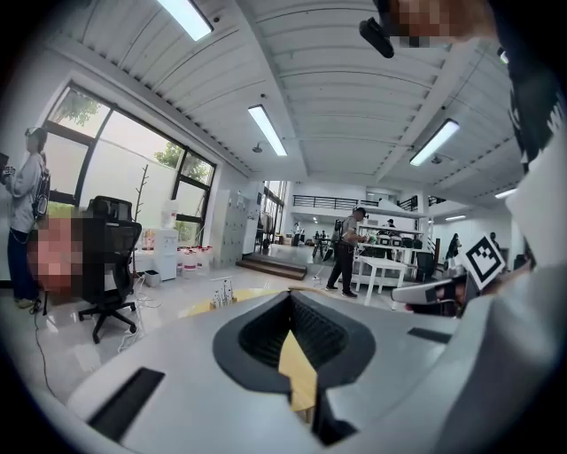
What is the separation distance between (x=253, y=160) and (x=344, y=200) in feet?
11.737

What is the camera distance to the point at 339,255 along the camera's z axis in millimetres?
2365

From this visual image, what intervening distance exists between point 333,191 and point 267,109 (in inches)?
155.39

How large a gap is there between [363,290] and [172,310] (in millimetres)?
3408

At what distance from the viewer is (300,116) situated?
1.830 metres

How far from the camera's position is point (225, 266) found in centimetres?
307.5

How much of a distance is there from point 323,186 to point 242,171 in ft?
10.217

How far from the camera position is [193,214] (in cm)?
290.6

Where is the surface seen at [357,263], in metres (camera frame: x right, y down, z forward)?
(1.723, 0.915, 2.958)

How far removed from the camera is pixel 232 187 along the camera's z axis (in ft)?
12.105

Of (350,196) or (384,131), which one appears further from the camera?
(350,196)

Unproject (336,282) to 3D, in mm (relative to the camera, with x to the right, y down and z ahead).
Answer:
(1179, 1335, 2922)

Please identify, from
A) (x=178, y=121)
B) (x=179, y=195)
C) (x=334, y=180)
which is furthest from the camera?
(x=334, y=180)

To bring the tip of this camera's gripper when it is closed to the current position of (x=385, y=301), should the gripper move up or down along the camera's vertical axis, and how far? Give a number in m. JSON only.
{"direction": "down", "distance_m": 1.390}

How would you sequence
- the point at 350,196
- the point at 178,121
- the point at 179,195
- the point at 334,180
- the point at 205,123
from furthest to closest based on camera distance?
the point at 350,196, the point at 334,180, the point at 179,195, the point at 205,123, the point at 178,121

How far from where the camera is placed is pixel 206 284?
204.2cm

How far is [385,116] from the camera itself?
1.387 metres

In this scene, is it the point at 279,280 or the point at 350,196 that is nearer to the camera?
the point at 279,280

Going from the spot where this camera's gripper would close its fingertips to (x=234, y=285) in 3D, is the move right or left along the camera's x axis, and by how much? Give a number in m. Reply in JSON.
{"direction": "left", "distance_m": 0.965}

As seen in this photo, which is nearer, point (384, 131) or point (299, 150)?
point (384, 131)

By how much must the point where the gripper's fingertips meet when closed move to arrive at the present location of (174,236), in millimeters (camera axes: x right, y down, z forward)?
(-1884, 118, 1758)

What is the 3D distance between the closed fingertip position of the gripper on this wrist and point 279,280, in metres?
2.969

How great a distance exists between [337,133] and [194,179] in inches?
127.96

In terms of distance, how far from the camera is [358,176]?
3461 mm

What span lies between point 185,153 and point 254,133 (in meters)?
1.601

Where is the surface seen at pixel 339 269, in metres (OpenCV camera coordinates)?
(1.039, 0.839, 2.436)

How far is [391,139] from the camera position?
1.809 metres
